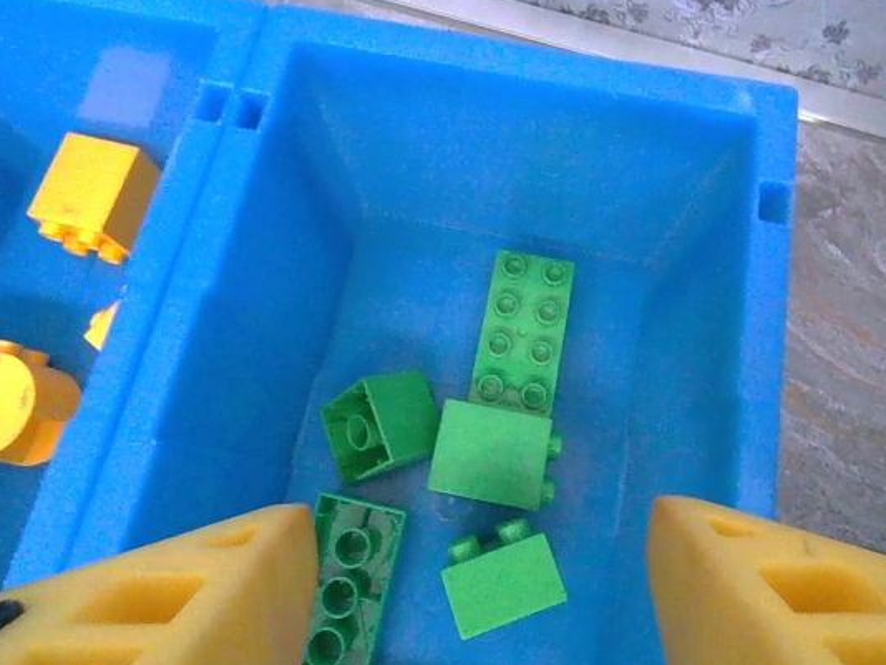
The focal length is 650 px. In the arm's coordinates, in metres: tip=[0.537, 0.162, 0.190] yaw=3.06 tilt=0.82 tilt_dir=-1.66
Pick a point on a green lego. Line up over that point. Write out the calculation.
Green lego: at (380, 423)
Spot straight below the gripper: (483, 537)
Gap right in the image ≈ -0.034 m
Gap up in the image ≈ 0.037 m
Image right, in the arm's axes = (cos(yaw), sin(yaw)) = (cos(3.06), sin(3.06)) = (-0.997, 0.082)
Image up, in the arm's axes = (-sin(yaw), cos(yaw)) = (-0.082, -0.997)
Move = gap right * image right + gap up * image up = -0.034 * (-0.997, 0.082) + 0.037 * (-0.082, -0.997) = (0.031, -0.040) m
New position = tip + move = (0.537, 0.162) + (0.031, -0.040) = (0.568, 0.122) m
Length of the move = sqrt(0.031^2 + (-0.040)^2) = 0.051 m
Lined up before moving (within 0.02 m)? 0.051 >= 0.02, so no
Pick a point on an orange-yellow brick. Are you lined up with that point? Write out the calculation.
Orange-yellow brick: at (97, 188)
Spot straight below the gripper: (483, 537)
Gap right in the image ≈ -0.148 m
Gap up in the image ≈ 0.130 m
Image right, in the arm's axes = (cos(yaw), sin(yaw)) = (cos(3.06), sin(3.06)) = (-0.997, 0.082)
Image up, in the arm's axes = (-sin(yaw), cos(yaw)) = (-0.082, -0.997)
Move = gap right * image right + gap up * image up = -0.148 * (-0.997, 0.082) + 0.130 * (-0.082, -0.997) = (0.137, -0.142) m
New position = tip + move = (0.537, 0.162) + (0.137, -0.142) = (0.674, 0.020) m
Length of the move = sqrt(0.137^2 + (-0.142)^2) = 0.197 m
Lined up (within 0.02 m)? 0.197 >= 0.02, so no
